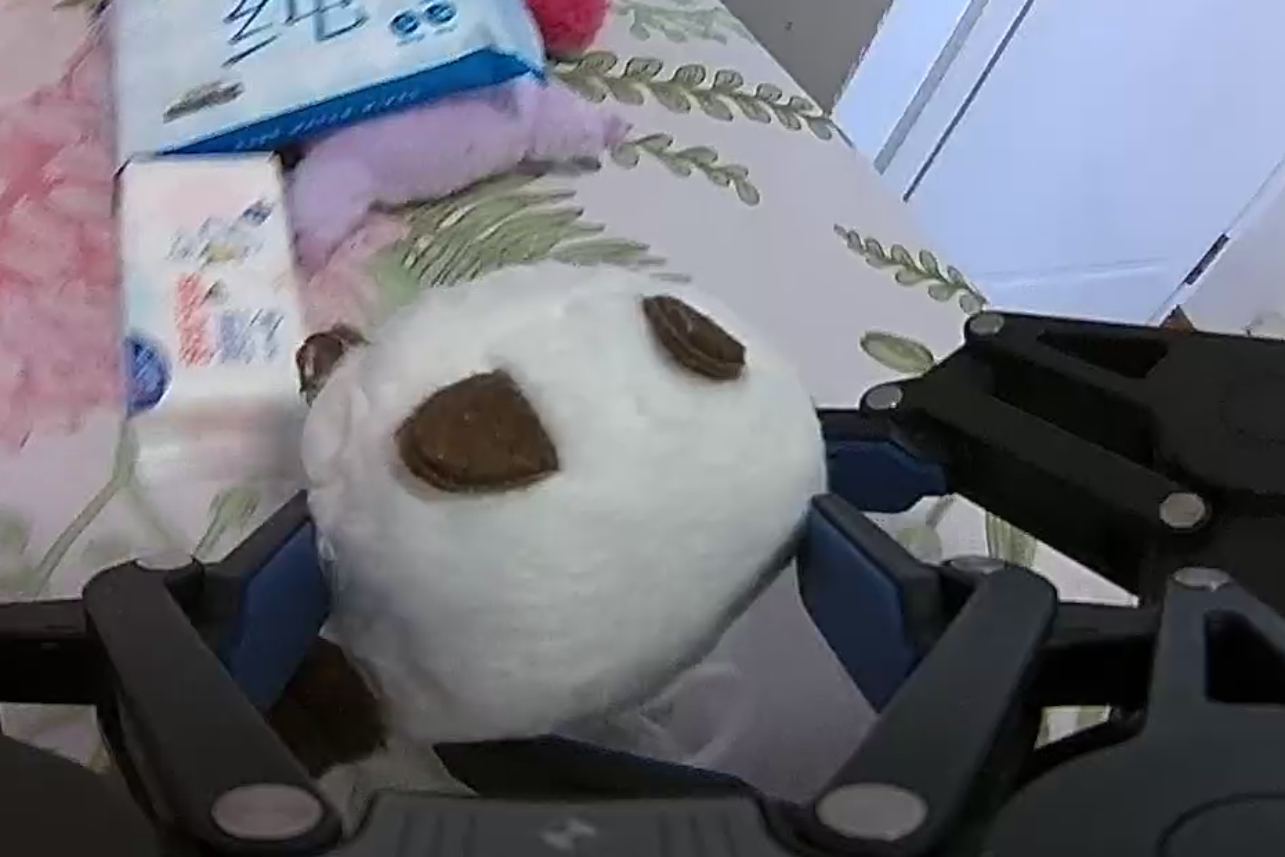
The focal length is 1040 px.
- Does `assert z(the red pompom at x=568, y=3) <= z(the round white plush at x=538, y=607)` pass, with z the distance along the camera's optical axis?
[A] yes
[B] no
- B
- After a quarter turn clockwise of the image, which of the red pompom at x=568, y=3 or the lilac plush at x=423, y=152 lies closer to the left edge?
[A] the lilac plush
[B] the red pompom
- A
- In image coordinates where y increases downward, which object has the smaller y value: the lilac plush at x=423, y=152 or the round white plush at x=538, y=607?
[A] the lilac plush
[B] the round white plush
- A
